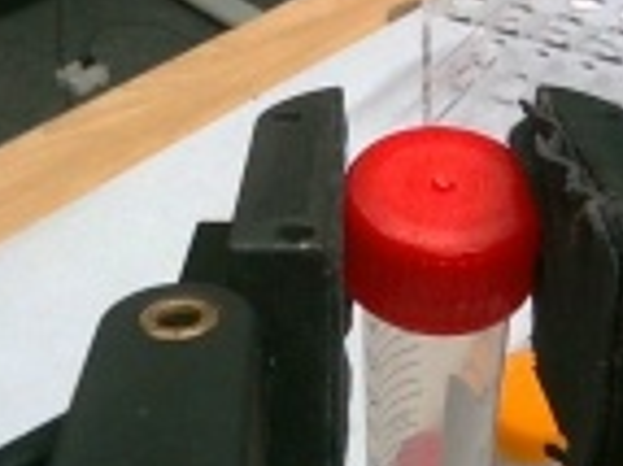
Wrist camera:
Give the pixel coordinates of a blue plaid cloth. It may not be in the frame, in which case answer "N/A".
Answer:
N/A
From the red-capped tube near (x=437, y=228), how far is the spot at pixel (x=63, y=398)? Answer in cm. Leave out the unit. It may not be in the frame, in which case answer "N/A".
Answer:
29.6
